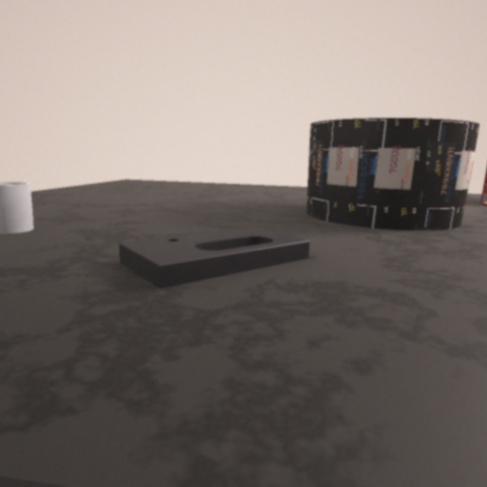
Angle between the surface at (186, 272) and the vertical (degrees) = 0
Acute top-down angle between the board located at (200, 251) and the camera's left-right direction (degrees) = 37
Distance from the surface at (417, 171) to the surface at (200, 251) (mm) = 254
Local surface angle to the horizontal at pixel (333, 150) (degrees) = 89
